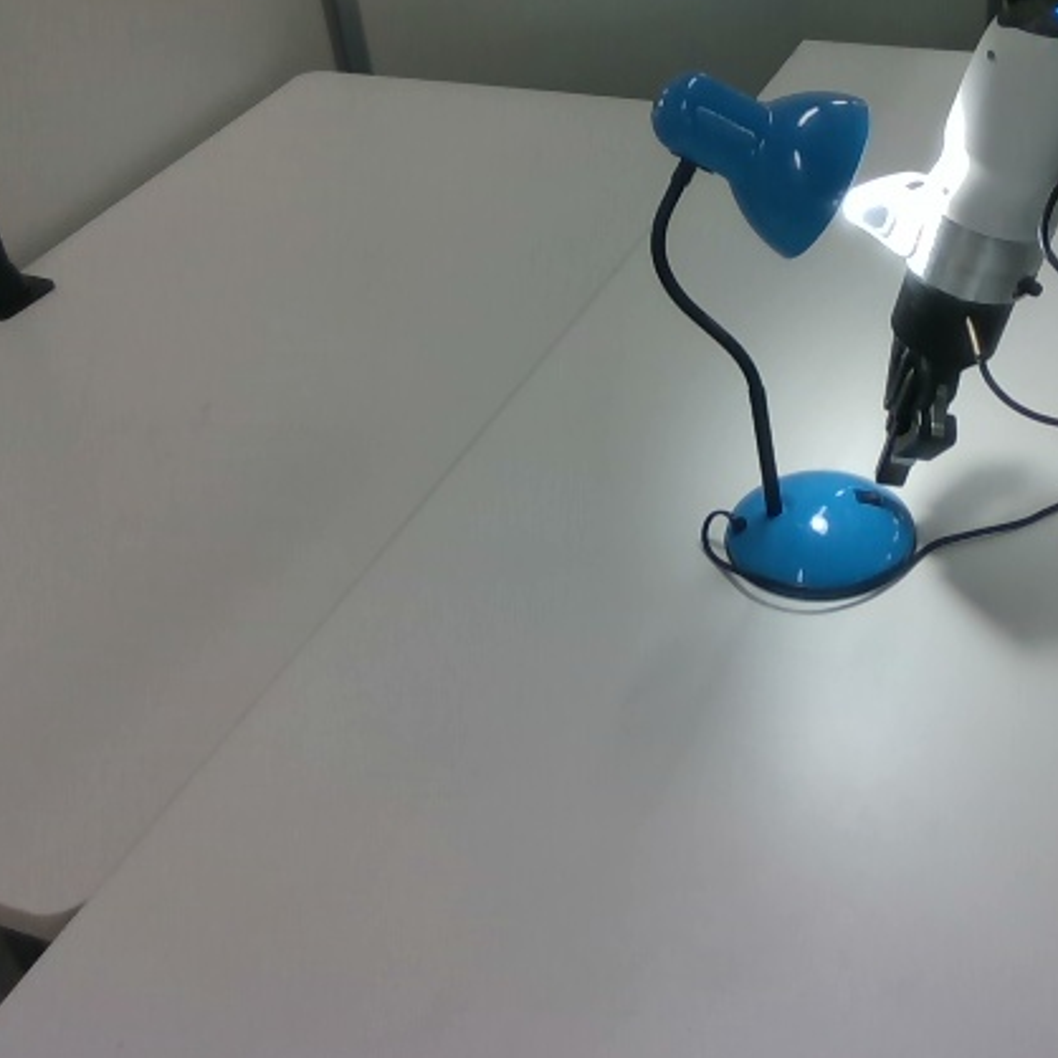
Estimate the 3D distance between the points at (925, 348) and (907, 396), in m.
0.05
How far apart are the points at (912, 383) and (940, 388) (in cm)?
2.5
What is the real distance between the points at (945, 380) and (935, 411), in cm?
2.1
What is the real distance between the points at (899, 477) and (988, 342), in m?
0.14
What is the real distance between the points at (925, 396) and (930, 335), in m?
0.04
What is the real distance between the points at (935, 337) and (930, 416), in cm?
5.6
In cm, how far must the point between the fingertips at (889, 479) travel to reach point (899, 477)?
1.8
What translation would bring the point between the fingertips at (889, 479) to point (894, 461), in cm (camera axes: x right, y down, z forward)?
0.0, -1.3, -2.8
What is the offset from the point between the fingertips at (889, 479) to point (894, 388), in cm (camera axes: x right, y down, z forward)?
-0.2, -6.4, -4.4
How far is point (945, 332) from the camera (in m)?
1.00
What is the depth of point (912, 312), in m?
1.00
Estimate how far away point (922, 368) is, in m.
1.04
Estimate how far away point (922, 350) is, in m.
1.01
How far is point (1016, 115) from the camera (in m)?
0.90
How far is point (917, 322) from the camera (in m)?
1.00
